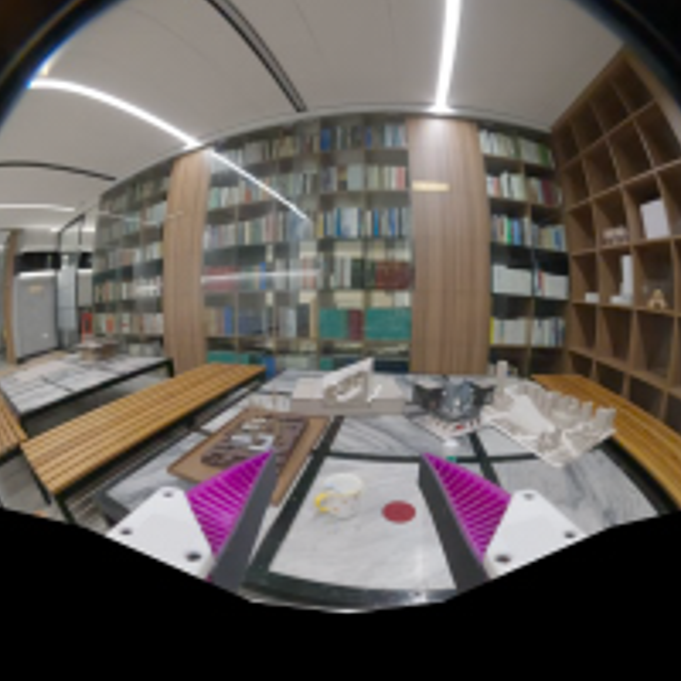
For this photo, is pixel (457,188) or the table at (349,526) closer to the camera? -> the table at (349,526)
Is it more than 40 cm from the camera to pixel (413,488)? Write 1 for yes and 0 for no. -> 1
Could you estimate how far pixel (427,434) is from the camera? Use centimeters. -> about 115.3 cm
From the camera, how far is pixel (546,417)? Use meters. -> about 1.185 m
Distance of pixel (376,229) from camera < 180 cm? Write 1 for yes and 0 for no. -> 0
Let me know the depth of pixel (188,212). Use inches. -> about 119.3 in
